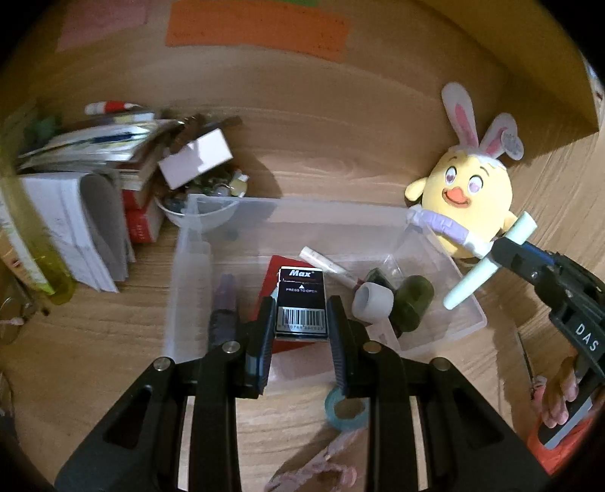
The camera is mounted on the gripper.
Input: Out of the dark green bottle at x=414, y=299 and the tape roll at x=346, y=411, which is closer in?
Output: the tape roll
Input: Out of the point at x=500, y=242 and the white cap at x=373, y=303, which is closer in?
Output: the point at x=500, y=242
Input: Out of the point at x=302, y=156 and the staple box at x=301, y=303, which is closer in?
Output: the staple box at x=301, y=303
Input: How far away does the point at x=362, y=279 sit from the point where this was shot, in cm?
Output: around 26.7 centimetres
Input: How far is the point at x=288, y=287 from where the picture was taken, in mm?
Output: around 129 millimetres
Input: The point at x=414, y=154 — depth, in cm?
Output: around 33.6 centimetres
